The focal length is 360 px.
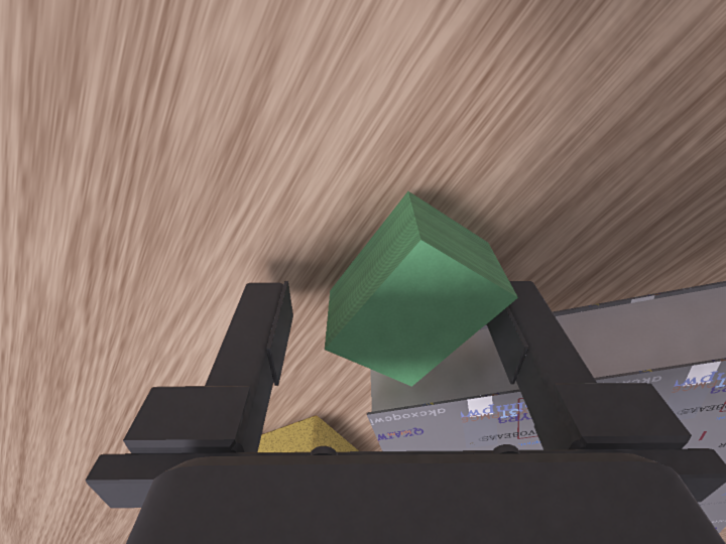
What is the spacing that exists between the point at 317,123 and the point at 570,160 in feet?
0.25

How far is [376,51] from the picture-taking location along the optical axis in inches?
3.64

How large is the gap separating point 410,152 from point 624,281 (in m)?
0.10

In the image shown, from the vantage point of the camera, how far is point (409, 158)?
10.9cm

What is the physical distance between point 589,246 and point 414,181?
0.07m

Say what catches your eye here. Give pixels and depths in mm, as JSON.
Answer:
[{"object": "block", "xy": [414, 293], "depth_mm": 102}]

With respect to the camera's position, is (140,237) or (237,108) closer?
(237,108)

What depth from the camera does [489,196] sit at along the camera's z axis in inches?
4.60

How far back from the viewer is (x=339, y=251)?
5.07 inches

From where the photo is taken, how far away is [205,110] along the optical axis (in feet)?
0.33

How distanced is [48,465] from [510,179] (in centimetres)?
29.7

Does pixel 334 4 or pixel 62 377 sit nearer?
pixel 334 4

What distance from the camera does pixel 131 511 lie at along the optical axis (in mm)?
260

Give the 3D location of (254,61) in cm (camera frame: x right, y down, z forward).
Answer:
(-2.8, -5.4, 9.4)

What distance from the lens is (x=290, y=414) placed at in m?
0.19

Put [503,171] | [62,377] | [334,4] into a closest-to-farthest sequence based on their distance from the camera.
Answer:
[334,4], [503,171], [62,377]

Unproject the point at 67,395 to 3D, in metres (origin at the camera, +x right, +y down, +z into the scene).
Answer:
(-0.145, 0.060, 0.178)

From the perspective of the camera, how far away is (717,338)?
0.405 ft
